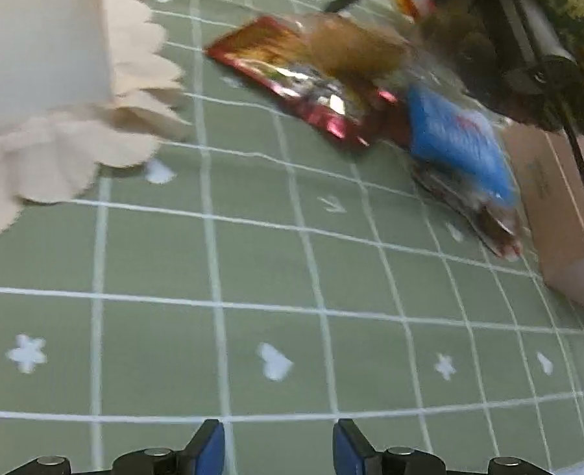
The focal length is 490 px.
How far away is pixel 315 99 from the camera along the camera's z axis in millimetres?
319

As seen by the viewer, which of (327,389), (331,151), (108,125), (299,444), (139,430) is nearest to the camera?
(139,430)

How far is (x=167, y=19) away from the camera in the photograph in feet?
1.071

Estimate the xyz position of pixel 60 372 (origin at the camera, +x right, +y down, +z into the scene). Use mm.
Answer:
(-85, 47, 158)

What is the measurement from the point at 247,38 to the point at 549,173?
0.278m

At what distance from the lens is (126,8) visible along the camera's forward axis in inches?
12.00

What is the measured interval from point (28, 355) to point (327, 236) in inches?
6.34

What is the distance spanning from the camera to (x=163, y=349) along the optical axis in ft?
0.597

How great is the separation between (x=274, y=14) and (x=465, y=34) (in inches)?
7.88

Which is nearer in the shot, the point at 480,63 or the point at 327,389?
the point at 327,389

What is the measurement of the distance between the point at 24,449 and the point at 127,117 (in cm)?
17.2

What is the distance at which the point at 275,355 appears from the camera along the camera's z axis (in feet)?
0.667

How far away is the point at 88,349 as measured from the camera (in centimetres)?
16.8

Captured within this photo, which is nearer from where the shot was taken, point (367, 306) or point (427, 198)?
point (367, 306)

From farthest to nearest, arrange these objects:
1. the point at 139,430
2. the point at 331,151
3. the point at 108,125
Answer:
the point at 331,151, the point at 108,125, the point at 139,430

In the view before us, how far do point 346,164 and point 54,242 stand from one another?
0.188 meters

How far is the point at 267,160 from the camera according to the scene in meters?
0.277

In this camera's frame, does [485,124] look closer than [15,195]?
No

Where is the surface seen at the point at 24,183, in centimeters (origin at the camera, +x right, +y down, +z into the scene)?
(-11.8, -2.8, 19.2)

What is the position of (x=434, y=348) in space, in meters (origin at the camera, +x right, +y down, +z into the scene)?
(0.077, 0.058, 0.249)

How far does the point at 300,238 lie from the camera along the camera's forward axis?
25.1 cm

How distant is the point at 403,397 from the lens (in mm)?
222

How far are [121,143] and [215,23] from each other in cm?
16.8
